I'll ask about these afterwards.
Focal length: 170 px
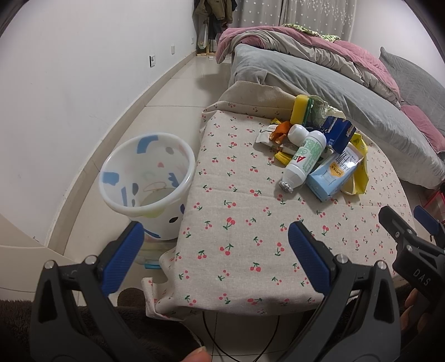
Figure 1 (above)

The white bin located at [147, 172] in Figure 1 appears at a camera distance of 40.9 cm.
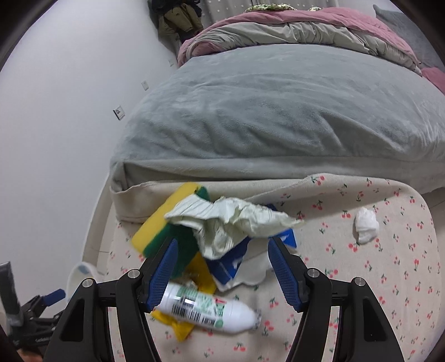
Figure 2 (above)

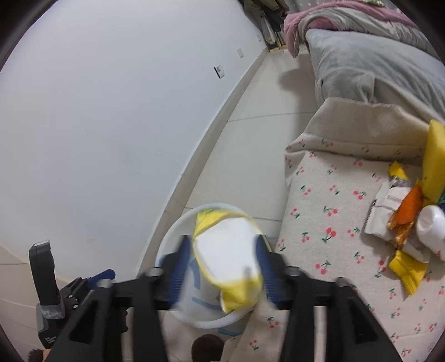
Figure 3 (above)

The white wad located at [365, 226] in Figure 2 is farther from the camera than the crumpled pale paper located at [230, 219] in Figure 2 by 2.4 cm.
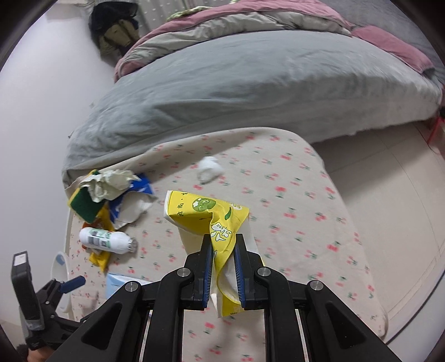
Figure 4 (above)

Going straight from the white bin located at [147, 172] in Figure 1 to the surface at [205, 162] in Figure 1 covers 19.8 cm.
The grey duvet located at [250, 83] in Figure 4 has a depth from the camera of 25.8 cm.
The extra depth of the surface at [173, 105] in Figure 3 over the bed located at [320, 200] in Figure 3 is 47.6 cm.
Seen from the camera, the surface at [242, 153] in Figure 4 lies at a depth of 28.6 cm.
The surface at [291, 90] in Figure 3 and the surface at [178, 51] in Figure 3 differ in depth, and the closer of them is the surface at [178, 51] in Figure 3.
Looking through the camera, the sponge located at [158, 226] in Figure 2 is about 13.6 cm away.
